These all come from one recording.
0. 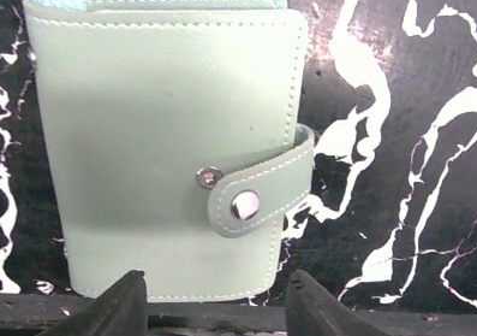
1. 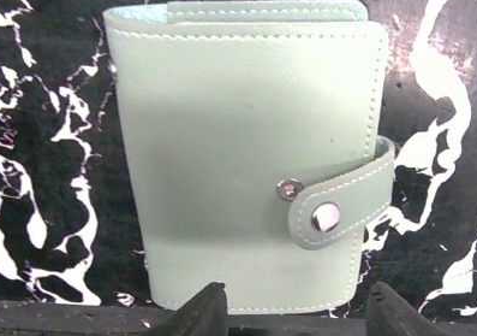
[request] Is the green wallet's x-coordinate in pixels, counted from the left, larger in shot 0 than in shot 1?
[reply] no
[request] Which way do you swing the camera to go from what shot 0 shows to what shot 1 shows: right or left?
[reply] left
